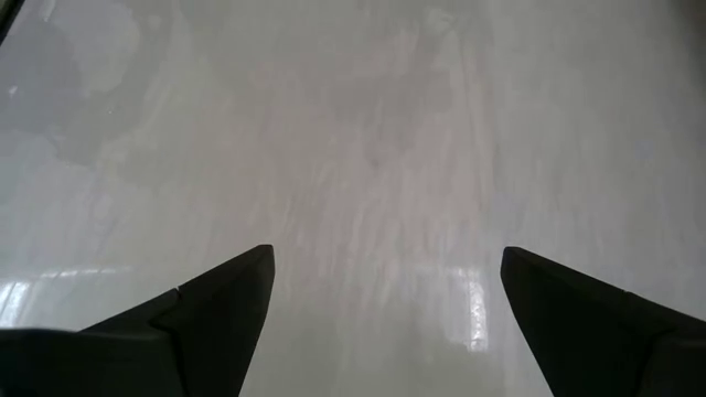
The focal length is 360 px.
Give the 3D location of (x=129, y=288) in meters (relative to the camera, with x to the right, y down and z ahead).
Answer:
(-0.131, 0.051, 0.206)

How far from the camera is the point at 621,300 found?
71 millimetres

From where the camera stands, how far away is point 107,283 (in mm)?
208

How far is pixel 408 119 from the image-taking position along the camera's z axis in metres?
0.24

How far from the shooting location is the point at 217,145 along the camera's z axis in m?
0.24

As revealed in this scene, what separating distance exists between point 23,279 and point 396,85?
263 millimetres

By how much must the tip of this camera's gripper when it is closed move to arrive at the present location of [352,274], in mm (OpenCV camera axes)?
(-12, 22, 93)

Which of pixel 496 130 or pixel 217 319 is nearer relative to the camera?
pixel 217 319

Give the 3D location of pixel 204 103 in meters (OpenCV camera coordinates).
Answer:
(-0.108, -0.071, 0.257)

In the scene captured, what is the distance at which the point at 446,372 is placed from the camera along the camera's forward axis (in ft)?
0.59

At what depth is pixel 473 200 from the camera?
215 millimetres

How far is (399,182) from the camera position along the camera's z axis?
0.730 feet

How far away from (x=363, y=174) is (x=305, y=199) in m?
0.04

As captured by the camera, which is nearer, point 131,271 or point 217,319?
point 217,319

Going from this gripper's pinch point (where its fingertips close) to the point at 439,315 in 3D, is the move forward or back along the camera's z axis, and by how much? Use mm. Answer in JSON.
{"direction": "forward", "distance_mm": 81}

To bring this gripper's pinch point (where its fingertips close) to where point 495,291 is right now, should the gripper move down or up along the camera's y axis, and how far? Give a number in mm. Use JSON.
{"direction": "down", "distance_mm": 30}

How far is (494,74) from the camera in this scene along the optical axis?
0.25m

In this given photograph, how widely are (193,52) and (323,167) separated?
0.15m

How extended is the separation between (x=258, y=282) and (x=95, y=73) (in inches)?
11.02

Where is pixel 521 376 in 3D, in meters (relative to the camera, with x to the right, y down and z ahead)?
(0.082, 0.087, 0.176)

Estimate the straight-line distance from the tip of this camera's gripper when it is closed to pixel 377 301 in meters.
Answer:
0.09

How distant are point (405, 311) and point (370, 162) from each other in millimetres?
93

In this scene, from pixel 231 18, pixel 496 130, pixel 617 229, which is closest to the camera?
pixel 617 229

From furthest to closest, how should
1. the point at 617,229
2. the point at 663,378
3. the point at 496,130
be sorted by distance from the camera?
the point at 496,130 → the point at 617,229 → the point at 663,378

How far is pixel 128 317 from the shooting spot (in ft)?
0.21

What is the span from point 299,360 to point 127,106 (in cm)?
21.8

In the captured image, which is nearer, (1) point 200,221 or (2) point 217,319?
(2) point 217,319
